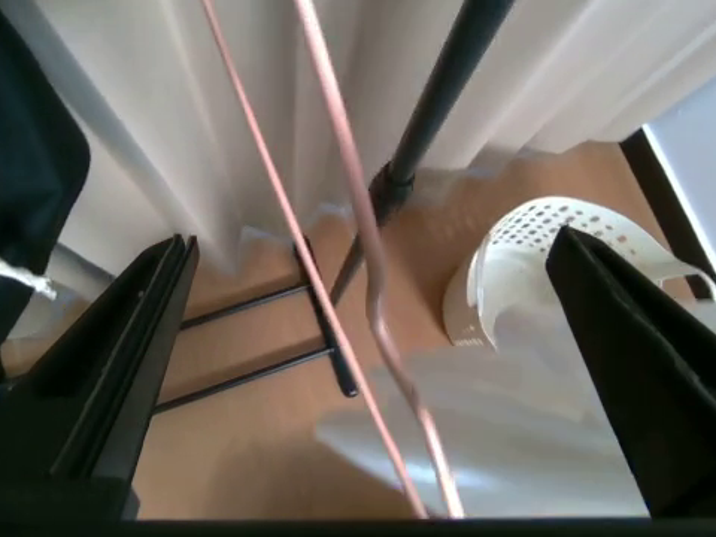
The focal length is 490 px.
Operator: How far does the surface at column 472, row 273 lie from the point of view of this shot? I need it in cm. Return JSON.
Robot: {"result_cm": 94.2}
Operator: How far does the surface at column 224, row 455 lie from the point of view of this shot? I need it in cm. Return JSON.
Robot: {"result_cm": 107.8}
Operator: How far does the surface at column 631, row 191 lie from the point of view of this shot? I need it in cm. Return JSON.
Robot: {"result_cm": 139.7}
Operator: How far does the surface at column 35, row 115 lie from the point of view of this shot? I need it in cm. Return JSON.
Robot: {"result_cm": 38.3}
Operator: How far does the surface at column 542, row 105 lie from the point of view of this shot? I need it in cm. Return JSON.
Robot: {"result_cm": 99.5}
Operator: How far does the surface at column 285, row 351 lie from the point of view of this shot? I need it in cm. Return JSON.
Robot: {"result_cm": 115.4}
